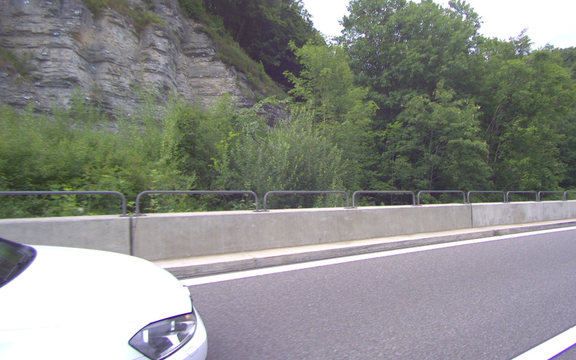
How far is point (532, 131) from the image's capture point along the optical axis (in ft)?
74.1

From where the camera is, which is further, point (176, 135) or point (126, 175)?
point (176, 135)

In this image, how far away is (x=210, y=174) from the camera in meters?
13.3

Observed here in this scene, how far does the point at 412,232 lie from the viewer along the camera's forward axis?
817cm

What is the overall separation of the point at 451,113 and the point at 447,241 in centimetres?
1621

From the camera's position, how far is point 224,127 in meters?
13.5

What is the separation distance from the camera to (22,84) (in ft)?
75.2

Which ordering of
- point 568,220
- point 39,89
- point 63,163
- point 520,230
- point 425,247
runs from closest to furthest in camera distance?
point 425,247
point 63,163
point 520,230
point 568,220
point 39,89

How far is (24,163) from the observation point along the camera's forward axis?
742 cm

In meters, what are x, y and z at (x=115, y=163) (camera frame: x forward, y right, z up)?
(8.86, -4.87, 0.46)

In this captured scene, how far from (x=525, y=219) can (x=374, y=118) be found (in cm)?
1793

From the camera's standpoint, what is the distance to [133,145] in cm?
1144

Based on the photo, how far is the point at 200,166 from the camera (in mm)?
13613

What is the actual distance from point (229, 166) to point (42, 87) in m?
20.8

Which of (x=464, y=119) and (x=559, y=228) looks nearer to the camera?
(x=559, y=228)

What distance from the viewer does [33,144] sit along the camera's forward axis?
25.4 feet

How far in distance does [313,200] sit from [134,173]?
5.51 m

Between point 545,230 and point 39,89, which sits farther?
point 39,89

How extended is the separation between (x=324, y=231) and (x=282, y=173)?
3.48m

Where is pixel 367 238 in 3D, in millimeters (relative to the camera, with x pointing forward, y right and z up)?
(7273, 1850, -1304)

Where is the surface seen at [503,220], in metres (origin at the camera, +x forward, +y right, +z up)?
(10.77, 7.43, -1.35)

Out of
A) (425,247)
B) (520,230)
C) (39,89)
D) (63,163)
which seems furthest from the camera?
(39,89)

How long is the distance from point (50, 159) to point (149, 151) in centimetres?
361
